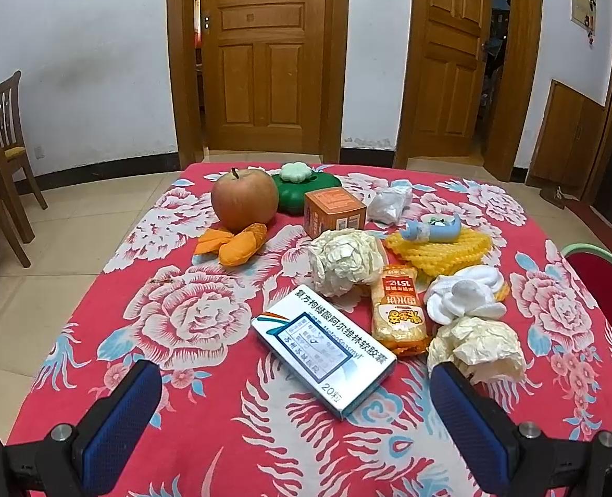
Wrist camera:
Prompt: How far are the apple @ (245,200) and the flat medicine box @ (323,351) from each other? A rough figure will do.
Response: 17 cm.

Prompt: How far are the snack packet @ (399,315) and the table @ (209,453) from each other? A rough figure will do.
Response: 16 cm.

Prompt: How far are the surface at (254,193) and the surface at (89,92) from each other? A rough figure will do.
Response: 197 cm.

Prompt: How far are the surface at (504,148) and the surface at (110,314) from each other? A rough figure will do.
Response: 254 cm.

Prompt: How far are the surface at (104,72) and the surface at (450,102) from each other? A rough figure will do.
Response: 235 cm.

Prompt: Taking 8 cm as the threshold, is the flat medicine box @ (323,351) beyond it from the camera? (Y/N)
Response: Y.

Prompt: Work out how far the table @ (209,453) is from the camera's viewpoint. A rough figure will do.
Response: 15 cm.

